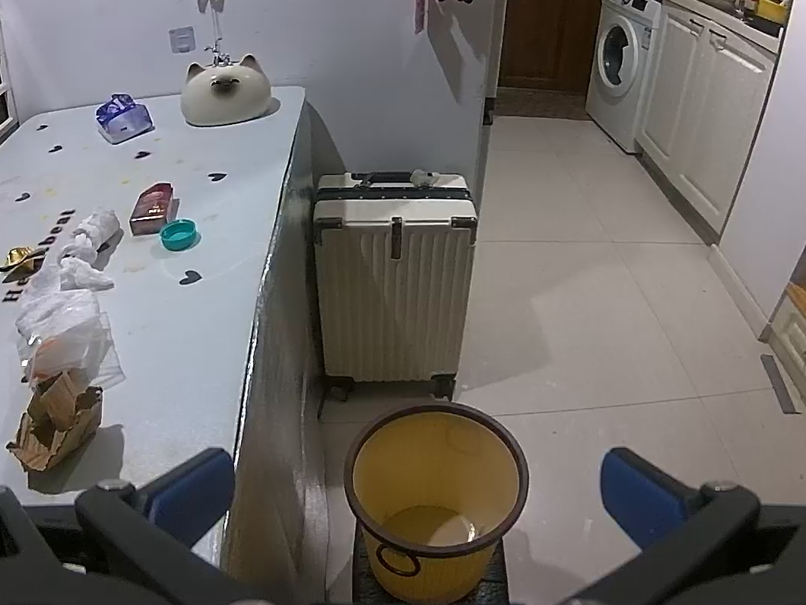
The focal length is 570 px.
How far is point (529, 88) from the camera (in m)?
3.282
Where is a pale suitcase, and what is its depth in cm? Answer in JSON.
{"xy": [395, 243], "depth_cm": 116.6}
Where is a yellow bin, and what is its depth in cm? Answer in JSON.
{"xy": [437, 476], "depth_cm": 89.7}
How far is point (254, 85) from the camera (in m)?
0.965
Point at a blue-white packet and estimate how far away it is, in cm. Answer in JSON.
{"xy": [125, 119], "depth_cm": 91.8}
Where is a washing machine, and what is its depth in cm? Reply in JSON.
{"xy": [631, 20], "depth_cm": 243.0}
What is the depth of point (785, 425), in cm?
142.9
